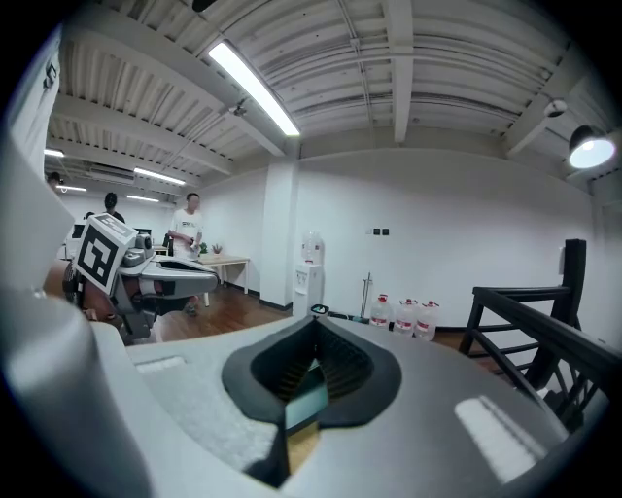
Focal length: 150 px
How far away from the viewer does the surface at (x=285, y=231) sit, in meters? 2.06 metres.
What depth would a depth sensor at the camera report for the surface at (x=347, y=299), in meters? 1.96 metres.
Farther one, the surface at (x=375, y=318) or the surface at (x=323, y=219)? The surface at (x=323, y=219).
